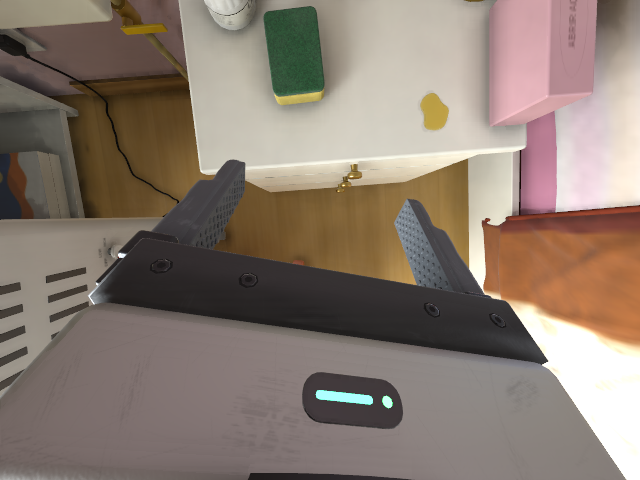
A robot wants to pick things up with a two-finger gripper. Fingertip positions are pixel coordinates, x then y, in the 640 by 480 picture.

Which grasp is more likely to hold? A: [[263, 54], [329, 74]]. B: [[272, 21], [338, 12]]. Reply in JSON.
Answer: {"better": "A", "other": "finger_hits_object"}

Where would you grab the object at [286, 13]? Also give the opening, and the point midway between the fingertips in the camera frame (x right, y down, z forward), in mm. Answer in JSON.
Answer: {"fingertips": [[263, 67], [328, 59]], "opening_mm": 86, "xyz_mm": [-31, -231, 311]}

